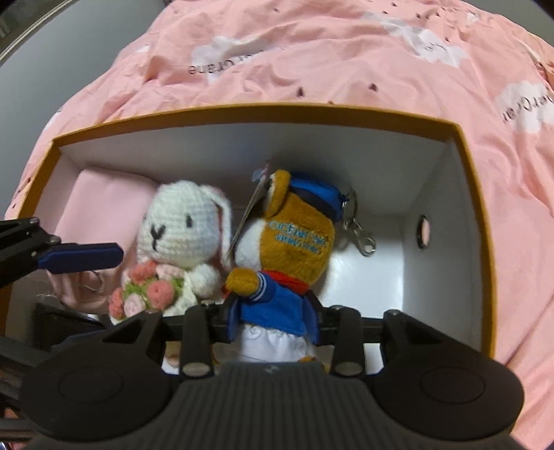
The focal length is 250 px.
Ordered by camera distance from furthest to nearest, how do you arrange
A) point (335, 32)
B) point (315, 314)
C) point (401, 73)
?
point (335, 32) → point (401, 73) → point (315, 314)

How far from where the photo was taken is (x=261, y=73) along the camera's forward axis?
0.323 meters

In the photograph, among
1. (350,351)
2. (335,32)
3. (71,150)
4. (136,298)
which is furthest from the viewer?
(335,32)

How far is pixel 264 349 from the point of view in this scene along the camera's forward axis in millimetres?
111

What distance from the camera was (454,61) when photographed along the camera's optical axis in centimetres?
30.6

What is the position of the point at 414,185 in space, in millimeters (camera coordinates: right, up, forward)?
(95, 32, 154)

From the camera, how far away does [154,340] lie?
0.070 meters

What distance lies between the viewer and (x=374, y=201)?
0.181 m

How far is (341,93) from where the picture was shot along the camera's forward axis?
0.836ft

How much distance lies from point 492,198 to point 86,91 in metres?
0.727

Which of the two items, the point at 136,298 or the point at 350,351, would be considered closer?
the point at 350,351

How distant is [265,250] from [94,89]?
570mm

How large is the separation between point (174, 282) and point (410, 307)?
161mm

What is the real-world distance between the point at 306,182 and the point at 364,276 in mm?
90

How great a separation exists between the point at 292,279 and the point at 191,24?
0.465 m

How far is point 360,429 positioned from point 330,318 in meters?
0.062

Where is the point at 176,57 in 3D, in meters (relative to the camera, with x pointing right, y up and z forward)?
(-0.166, 0.300, 0.347)

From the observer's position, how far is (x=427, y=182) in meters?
0.145

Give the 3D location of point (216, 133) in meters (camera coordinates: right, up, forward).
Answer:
(-0.032, 0.056, 0.137)

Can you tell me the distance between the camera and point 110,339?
0.210 ft

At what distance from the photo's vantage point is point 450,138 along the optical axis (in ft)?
0.351

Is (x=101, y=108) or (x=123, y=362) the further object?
(x=101, y=108)

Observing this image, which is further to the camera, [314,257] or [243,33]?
[243,33]
